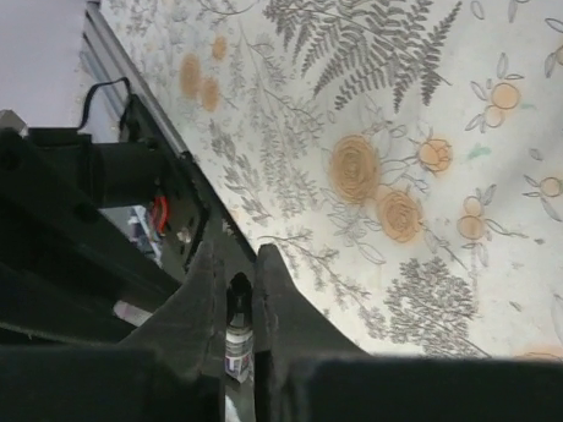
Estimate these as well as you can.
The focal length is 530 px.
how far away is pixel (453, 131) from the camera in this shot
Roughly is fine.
I'd say 25 centimeters.
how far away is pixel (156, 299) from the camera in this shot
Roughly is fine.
I'd say 20 centimeters.
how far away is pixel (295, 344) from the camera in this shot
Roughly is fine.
I'd say 8 centimeters.
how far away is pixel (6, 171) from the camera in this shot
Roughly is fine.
I'd say 18 centimeters.
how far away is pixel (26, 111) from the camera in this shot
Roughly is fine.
I'd say 73 centimeters.
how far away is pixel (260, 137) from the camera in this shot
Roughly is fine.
I'd say 38 centimeters.
